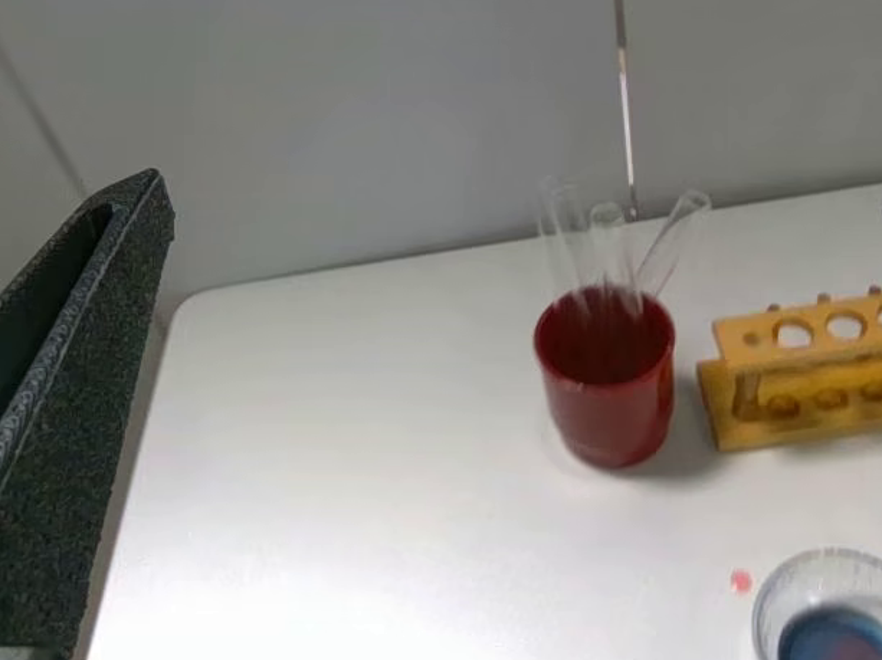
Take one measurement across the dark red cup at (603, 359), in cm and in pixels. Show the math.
Real size ≈ 10.8 cm
Edge pixels: (601, 466), (605, 289)
Apparent size = sqrt((605 - 601)^2 + (466 - 289)^2) = 177 px
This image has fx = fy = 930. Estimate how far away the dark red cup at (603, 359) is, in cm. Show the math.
Depth = focal length * real size / apparent size = 930 * 10.8 / 177 = 56.7 cm
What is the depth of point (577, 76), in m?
0.653
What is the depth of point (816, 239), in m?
0.685
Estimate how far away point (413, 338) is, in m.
0.692
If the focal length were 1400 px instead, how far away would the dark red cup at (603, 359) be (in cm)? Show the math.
Depth = focal length * real size / apparent size = 1400 * 10.8 / 177 = 85.4 cm
